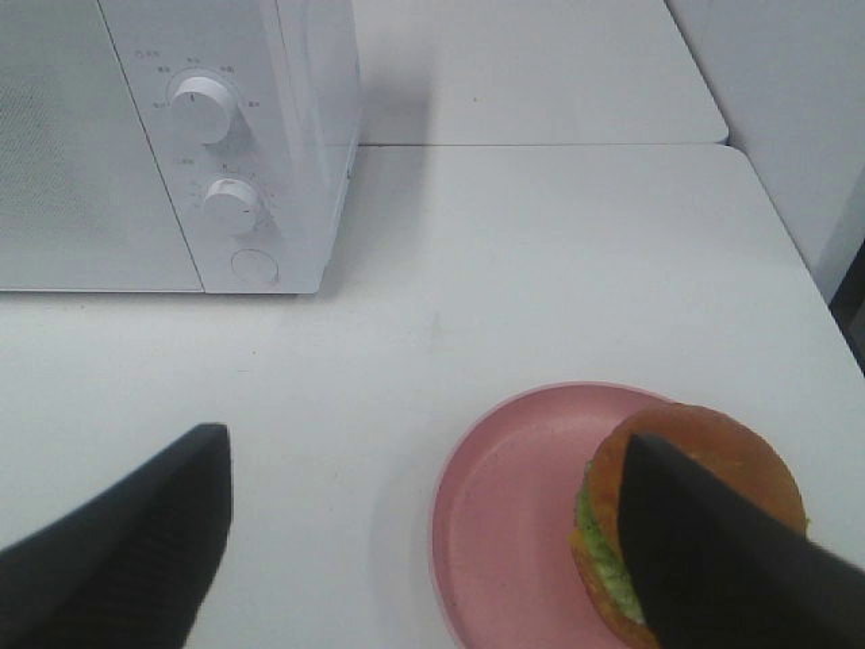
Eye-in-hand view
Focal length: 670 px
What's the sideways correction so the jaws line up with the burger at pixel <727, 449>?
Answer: right: 143 millimeters
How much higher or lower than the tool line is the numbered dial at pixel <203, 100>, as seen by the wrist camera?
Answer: up: 39 millimeters
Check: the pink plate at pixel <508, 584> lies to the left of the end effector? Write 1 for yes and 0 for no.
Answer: 0
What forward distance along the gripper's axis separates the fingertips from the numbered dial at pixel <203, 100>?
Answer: ~315 millimeters
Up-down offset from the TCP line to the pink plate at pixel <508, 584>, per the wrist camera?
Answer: down: 212 millimeters
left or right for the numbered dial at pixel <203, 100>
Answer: left
